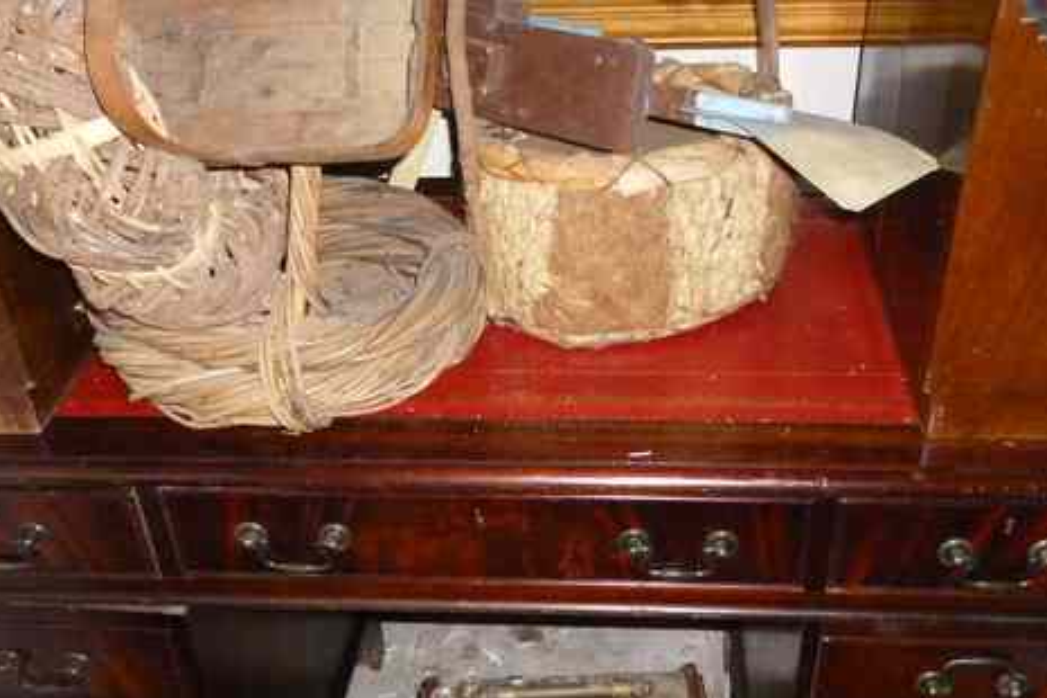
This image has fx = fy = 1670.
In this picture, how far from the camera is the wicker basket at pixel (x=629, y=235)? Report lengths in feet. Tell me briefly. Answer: The depth is 4.9 ft.
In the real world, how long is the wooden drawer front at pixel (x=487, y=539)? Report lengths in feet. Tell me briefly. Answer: I'd put the wooden drawer front at pixel (x=487, y=539) at 1.9 ft.
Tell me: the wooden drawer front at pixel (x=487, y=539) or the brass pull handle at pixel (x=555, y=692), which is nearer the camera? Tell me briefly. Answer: the wooden drawer front
